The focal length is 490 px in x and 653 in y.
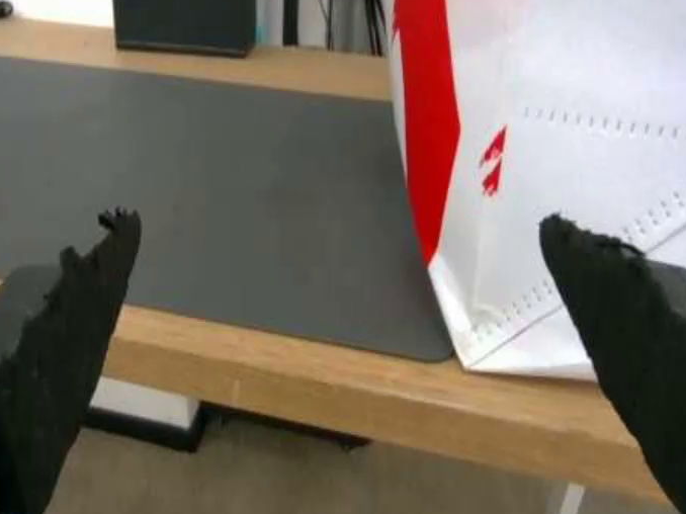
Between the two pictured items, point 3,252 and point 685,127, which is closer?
point 685,127

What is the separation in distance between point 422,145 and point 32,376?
19.5 centimetres

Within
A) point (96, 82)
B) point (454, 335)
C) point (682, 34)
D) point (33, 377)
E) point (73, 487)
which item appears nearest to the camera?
point (33, 377)

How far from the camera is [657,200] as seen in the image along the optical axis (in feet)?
0.709

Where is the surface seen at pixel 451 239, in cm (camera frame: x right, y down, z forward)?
(5.1, -0.7, 24.1)

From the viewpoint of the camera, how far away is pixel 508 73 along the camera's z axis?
0.209m

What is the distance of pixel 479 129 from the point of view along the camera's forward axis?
21.9 cm

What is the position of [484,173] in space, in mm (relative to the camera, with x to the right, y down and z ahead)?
(62, -28, 223)

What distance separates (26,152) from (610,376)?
472 mm

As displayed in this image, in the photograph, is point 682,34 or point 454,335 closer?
point 682,34

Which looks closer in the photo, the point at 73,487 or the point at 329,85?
the point at 329,85

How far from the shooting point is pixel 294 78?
0.683 metres

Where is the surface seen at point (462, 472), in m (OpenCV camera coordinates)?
(0.307, 0.417, 1.326)

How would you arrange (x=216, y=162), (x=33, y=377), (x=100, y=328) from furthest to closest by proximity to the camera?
(x=216, y=162)
(x=100, y=328)
(x=33, y=377)

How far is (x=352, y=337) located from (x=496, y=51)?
4.99 inches

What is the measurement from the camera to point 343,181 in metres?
0.418

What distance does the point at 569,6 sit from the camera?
19.8 cm

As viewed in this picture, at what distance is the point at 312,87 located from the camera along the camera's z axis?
2.130 feet

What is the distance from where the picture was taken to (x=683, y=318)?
3.60 inches

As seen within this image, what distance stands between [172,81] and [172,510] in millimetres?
834

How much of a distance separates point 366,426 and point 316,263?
0.097 metres

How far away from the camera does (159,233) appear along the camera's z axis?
33.4 centimetres

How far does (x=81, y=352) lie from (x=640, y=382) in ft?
0.372
